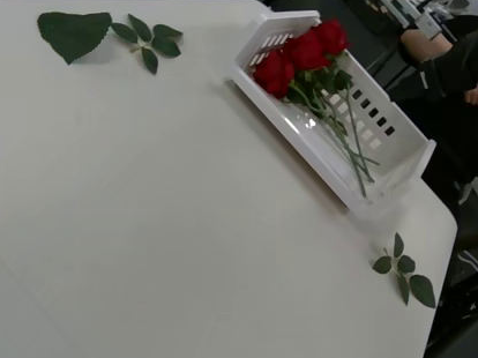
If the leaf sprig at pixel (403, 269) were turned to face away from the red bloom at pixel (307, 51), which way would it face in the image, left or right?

Right.

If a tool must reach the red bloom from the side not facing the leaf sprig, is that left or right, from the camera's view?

Left.

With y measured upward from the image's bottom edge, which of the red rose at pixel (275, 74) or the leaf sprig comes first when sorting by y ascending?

The leaf sprig.

